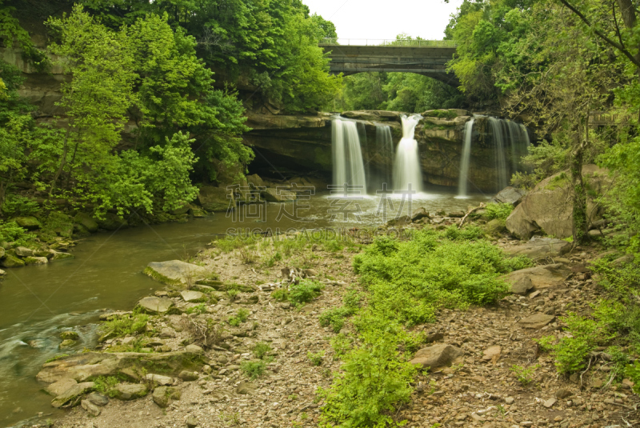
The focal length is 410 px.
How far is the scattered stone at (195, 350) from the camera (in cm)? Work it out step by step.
Opposite edges: (185, 346), (203, 352)
True size ≈ 32.8 cm
Size in the image = √((203 - 185)² + (352 - 346)²) = 19 px
Distance = focal length × true size / size in the image = 410 × 32.8 / 19 = 707.8 cm
